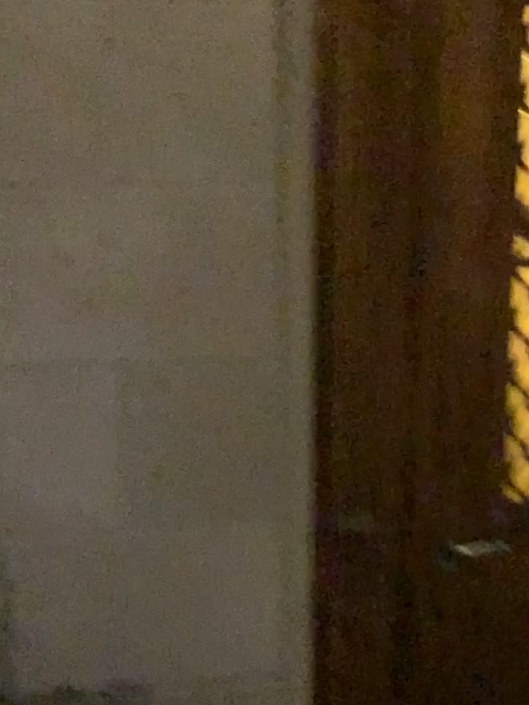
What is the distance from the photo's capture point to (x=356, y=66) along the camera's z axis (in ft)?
8.31

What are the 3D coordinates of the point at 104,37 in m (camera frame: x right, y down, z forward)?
(-0.27, -0.52, 2.20)

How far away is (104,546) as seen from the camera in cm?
228

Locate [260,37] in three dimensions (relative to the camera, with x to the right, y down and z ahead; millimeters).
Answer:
(-6, -538, 2252)

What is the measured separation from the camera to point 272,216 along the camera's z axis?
233 centimetres

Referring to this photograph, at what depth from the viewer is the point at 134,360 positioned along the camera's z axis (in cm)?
226

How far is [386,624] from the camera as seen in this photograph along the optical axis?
2760 millimetres

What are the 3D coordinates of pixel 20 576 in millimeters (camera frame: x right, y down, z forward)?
(-433, 398, 2261)

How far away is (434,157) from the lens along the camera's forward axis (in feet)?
8.56

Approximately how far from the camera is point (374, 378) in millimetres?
2644

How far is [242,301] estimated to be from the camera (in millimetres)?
2299

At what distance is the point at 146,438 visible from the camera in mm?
2277
